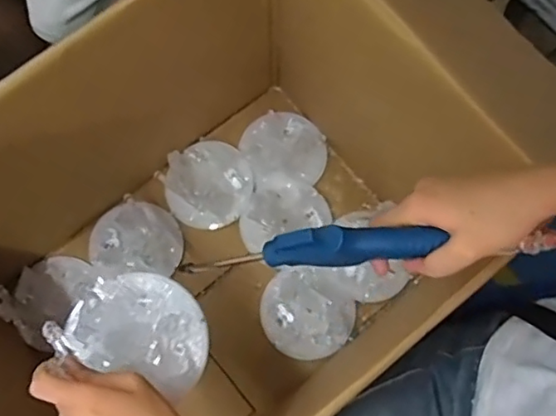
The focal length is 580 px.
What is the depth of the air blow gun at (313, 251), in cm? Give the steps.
Edge pixels: (183, 264), (426, 256)
True size ≈ 17.2 cm
Size in the image = √((426 − 183)² + (264 − 256)²) = 243 px
Distance = focal length × true size / size in the image = 580 × 17.2 / 243 = 41.1 cm
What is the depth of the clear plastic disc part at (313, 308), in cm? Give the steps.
Edge pixels: (259, 313), (356, 313)
True size ≈ 13.5 cm
Size in the image = 356 − 259 = 97 px
Distance = focal length × true size / size in the image = 580 × 13.5 / 97 = 80.7 cm
